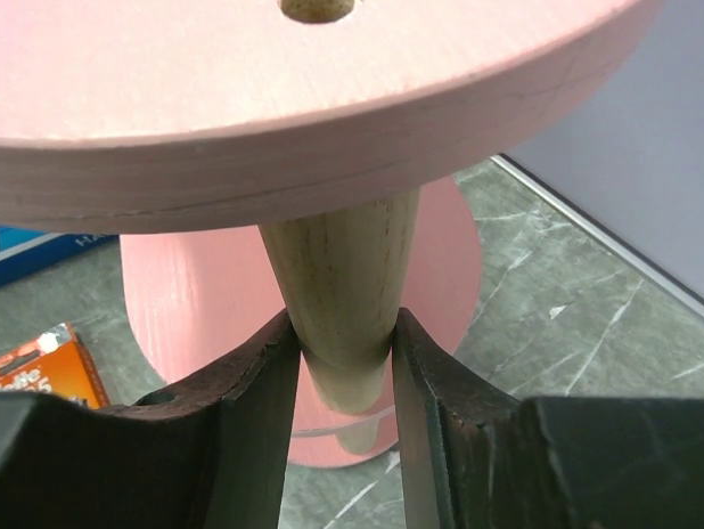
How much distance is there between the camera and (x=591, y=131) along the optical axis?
0.400 meters

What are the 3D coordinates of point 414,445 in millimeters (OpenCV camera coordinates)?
(12, 33, 83)

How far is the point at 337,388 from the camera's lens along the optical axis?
15.5 centimetres

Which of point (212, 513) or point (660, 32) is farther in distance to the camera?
point (660, 32)

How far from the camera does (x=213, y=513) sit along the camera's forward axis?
6.9 centimetres

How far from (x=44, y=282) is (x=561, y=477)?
1.737 feet

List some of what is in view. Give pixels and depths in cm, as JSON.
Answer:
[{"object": "wooden post", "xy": [342, 276], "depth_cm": 9.3}, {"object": "orange card", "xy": [46, 361], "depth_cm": 38.7}]

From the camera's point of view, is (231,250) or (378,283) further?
(231,250)

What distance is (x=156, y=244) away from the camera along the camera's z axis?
0.222 m

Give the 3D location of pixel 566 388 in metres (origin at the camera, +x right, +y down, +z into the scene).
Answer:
(0.184, 0.106, 0.377)

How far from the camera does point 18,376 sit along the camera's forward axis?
38.2cm

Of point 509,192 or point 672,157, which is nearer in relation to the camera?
point 672,157

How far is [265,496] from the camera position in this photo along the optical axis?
0.317ft

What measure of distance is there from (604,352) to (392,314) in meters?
0.350

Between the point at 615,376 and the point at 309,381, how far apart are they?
0.312 meters

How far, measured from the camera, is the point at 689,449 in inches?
1.20

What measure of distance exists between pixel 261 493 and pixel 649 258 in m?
0.469

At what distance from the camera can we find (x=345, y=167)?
0.049 meters
